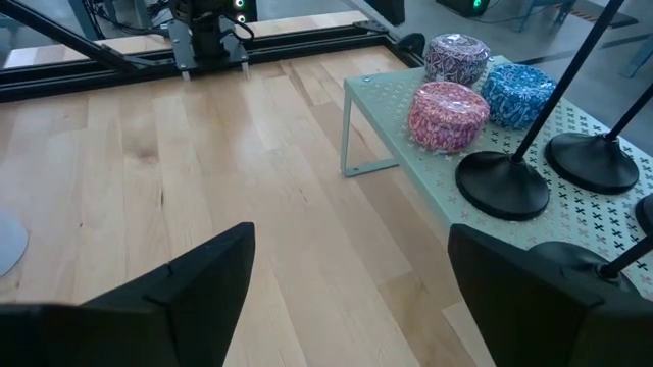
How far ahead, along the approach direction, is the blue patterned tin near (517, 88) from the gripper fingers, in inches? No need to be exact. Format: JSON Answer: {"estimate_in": 8}
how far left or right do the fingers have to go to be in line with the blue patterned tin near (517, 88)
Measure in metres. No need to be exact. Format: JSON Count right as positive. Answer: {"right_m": 0.16}
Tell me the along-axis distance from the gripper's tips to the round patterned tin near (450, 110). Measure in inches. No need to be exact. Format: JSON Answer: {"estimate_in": 7}
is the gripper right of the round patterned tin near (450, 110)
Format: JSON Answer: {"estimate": false}
